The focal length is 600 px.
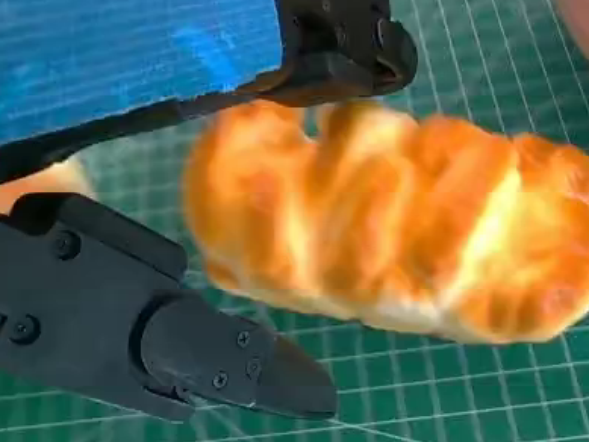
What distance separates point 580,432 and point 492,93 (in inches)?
4.37

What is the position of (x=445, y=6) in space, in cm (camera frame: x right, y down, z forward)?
(5.6, -7.9, 22.3)

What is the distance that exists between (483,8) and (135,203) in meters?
0.144

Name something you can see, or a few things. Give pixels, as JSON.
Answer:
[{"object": "bread", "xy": [397, 242]}]

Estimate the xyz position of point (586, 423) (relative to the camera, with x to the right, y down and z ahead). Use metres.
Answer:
(0.077, 0.054, 0.154)

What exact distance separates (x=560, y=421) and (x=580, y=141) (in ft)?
0.293

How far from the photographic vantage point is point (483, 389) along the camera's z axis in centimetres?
16.1

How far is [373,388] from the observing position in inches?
6.50

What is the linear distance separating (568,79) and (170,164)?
139mm

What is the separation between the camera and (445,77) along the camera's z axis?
0.683ft

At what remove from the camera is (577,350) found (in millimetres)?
163

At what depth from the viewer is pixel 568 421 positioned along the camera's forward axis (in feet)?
0.507

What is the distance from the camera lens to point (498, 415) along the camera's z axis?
158mm

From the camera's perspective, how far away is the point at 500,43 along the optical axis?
21.2 cm

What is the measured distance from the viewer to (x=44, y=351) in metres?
0.080
